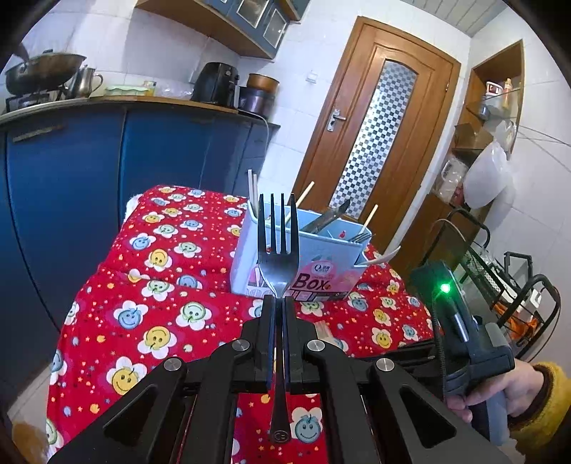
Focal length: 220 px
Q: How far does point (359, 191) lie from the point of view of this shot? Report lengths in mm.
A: 1533 millimeters.
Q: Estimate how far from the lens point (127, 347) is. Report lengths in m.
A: 0.159 meters.
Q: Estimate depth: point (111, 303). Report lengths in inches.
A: 7.3 inches.
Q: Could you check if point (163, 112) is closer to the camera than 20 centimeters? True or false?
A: False.
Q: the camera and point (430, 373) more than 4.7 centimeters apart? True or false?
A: True.
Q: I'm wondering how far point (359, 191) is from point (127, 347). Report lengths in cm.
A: 163.4 centimeters.
